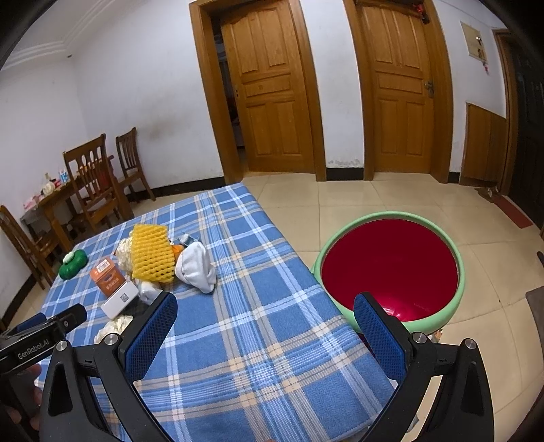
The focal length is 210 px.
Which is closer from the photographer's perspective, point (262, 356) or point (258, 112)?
point (262, 356)

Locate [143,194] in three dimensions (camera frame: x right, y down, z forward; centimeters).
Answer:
(-155.3, -47.6, 229.2)

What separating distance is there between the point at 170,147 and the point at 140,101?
0.663m

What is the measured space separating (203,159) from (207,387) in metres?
2.084

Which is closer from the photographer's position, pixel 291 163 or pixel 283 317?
pixel 283 317

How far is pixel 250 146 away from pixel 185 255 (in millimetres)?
2160

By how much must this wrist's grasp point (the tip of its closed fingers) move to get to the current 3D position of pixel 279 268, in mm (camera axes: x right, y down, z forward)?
(13, 8, 128)

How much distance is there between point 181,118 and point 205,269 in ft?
6.611

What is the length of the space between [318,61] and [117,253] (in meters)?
1.798

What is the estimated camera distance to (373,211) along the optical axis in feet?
4.329

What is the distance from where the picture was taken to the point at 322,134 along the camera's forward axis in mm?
1598

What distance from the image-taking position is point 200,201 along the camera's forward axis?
484 mm

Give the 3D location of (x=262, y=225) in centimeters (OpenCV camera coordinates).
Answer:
(-0.8, -1.2, 34.7)

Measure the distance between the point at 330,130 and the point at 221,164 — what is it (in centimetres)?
106.4

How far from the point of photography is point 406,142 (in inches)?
63.87

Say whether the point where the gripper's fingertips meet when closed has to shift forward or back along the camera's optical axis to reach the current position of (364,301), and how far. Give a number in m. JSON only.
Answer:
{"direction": "back", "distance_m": 0.035}

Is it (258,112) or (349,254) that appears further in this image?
(258,112)

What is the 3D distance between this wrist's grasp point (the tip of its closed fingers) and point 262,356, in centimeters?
8.3

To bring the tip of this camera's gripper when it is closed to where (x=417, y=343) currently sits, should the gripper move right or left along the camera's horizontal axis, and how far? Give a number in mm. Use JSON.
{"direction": "right", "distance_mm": 57}

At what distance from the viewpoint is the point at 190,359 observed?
0.170 meters

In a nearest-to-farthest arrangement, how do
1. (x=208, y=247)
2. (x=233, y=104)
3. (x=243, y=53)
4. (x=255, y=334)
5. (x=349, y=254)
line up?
(x=255, y=334) < (x=208, y=247) < (x=349, y=254) < (x=243, y=53) < (x=233, y=104)

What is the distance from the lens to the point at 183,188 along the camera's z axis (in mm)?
2181

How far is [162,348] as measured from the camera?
0.182 meters

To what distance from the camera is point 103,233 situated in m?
0.458

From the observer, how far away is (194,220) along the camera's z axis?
0.408 m

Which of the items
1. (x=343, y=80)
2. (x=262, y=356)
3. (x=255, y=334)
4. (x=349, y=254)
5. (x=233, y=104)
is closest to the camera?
(x=262, y=356)

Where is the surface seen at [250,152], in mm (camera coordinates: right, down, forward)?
(-186, -887, 2206)
